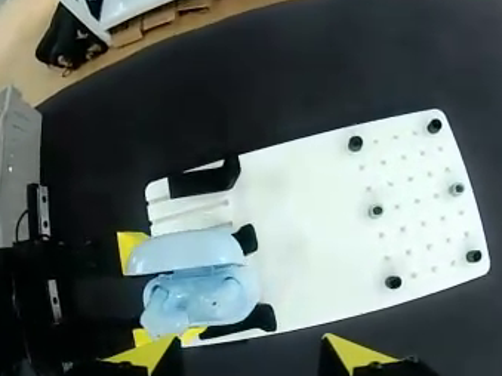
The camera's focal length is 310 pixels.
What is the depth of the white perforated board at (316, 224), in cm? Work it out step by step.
True size ≈ 15.9 cm
Opposite edges: (294, 140), (341, 319)
Apparent size = √((341 − 294)² + (319 − 140)²) = 185 px
Depth = focal length × true size / apparent size = 310 × 15.9 / 185 = 26.6 cm
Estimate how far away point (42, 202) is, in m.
0.149
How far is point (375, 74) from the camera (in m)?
0.269
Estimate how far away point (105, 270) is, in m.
0.139
